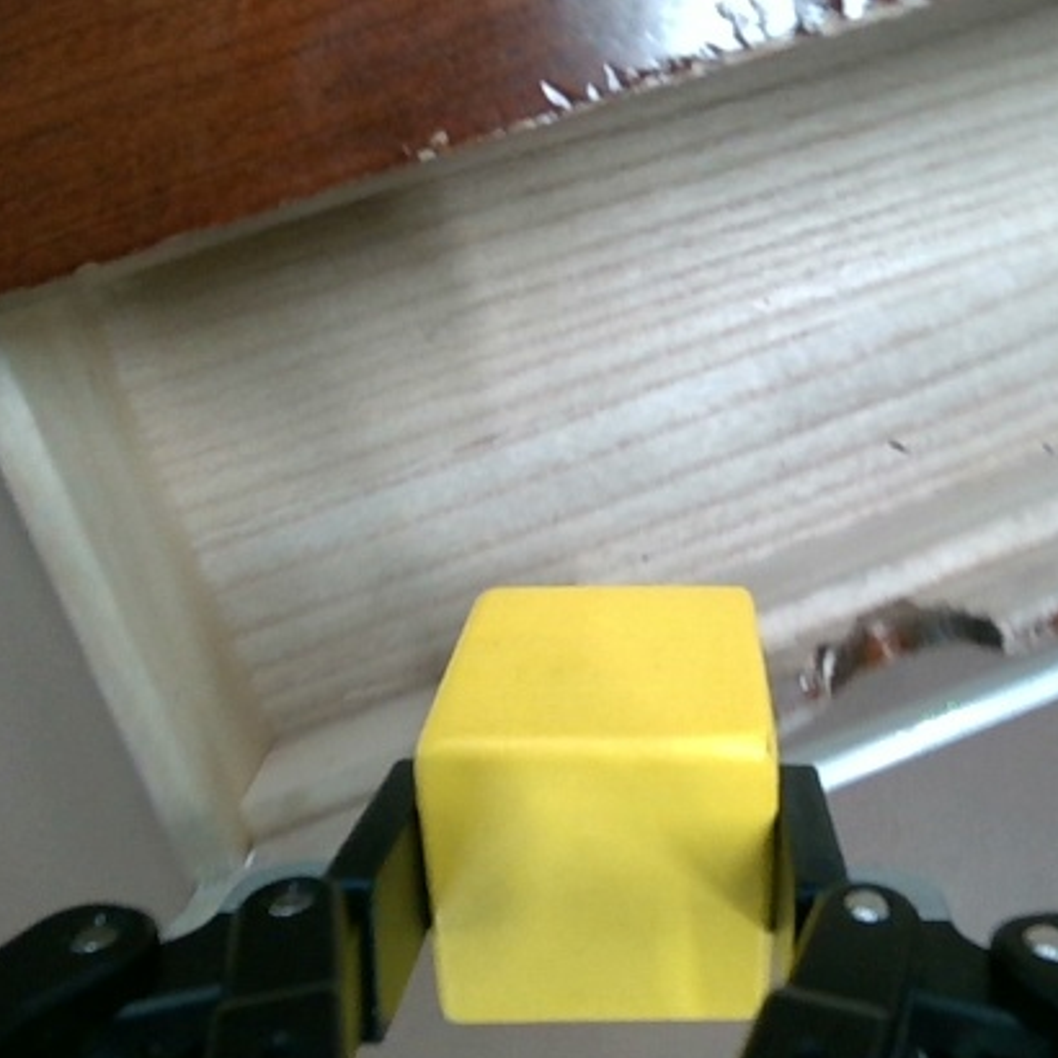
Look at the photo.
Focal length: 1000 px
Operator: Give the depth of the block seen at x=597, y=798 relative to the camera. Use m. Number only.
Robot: 0.135
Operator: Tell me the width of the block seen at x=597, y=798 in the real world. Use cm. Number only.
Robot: 4.9
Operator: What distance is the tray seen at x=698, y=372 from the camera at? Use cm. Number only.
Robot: 26.6
